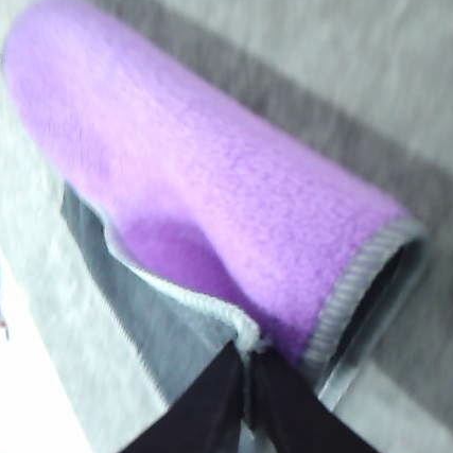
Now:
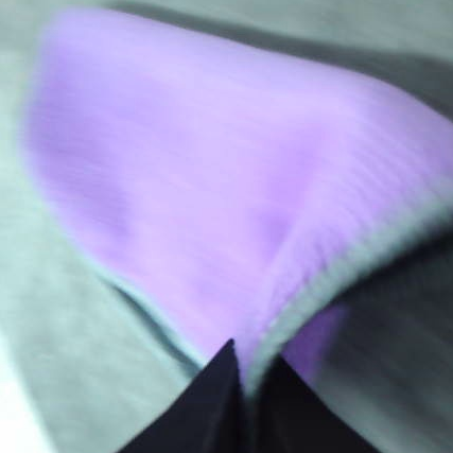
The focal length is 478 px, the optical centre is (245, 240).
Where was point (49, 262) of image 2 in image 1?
[53, 239]
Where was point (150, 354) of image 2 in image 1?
[129, 339]
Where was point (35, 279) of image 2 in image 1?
[43, 251]
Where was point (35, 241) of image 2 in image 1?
[41, 217]
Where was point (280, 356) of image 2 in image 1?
on the gripper
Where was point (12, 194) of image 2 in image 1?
[20, 168]
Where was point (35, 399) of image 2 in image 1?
[50, 351]
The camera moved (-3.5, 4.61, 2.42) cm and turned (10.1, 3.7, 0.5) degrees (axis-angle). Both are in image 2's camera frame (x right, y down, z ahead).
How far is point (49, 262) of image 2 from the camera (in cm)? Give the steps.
Same point in image 1: (53, 239)
Lens distortion: small
With the camera's turn undone = (53, 239) rotated by (-10.1, -3.7, -0.5) degrees = (13, 327)
Parallax in y = 327 − 262 = 65 px
Pixels from centre = 327 − 240 = 87 px
Depth = (focal length × move down − pixels from centre × move ahead) ÷ parallax = (478 × 4.61 − 87 × 2.42) ÷ 65 = (2203.58 − 210.54) ÷ 65 = 1993.04 ÷ 65 = 30.7 cm
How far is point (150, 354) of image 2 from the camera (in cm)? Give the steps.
Same point in image 1: (129, 339)
Lens distortion: small
With the camera's turn undone = (129, 339) rotated by (-10.1, -3.7, -0.5) degrees = (90, 435)
Parallax in y = 435 − 354 = 81 px
Pixels from centre = 435 − 240 = 195 px
Depth = (focal length × move down − pixels from centre × move ahead) ÷ parallax = (478 × 4.61 − 195 × 2.42) ÷ 81 = (2203.58 − 471.9) ÷ 81 = 1731.68 ÷ 81 = 21.4 cm
